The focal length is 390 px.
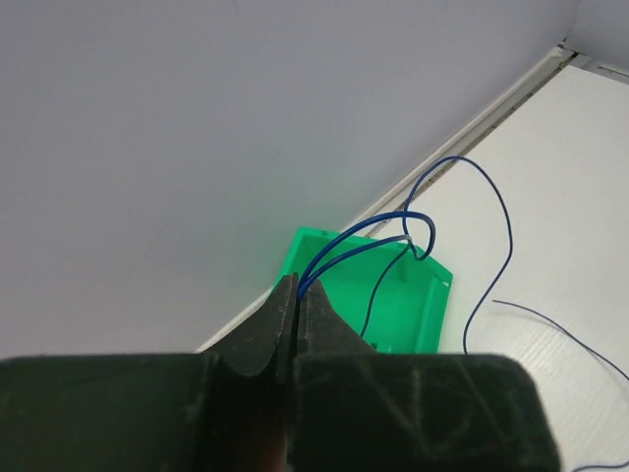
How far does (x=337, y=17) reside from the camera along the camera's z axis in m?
0.329

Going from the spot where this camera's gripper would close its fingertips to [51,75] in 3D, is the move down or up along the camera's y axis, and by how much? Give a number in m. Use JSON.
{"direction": "up", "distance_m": 0.115}

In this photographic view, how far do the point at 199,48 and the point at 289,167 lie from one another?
15.5cm

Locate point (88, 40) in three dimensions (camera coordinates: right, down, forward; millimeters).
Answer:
(-136, -120, 227)

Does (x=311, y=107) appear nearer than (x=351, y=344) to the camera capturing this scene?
No

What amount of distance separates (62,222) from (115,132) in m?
0.080

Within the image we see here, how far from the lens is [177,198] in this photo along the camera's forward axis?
0.336 meters

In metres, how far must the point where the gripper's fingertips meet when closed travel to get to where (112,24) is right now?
0.205

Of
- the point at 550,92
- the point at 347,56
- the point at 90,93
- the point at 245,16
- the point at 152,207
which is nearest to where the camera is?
the point at 90,93

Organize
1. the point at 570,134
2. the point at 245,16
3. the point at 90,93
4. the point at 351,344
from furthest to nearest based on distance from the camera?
the point at 570,134, the point at 245,16, the point at 90,93, the point at 351,344

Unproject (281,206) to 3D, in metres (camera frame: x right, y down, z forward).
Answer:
(-0.040, -0.040, 0.432)

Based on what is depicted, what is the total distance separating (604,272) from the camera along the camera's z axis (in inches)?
16.69

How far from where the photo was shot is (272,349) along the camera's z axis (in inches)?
3.06

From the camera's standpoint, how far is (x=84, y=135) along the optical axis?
25.7cm

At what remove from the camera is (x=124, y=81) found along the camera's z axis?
0.252m

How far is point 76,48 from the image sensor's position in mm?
225

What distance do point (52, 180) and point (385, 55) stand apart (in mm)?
322

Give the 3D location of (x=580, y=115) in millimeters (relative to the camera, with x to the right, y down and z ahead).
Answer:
(376, -180, 543)

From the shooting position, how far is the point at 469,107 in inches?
22.46

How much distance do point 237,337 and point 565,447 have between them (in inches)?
15.74

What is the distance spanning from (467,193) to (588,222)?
144 millimetres

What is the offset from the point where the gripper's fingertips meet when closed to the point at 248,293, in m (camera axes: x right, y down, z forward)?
(-0.083, 0.050, 0.343)

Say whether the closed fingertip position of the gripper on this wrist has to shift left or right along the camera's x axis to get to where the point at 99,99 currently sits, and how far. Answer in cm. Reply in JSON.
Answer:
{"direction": "left", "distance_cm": 13.7}

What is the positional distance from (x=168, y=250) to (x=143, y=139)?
116 mm

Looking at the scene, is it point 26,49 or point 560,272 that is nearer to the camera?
point 26,49

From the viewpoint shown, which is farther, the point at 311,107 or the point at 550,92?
the point at 550,92

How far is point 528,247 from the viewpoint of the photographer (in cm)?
45.9
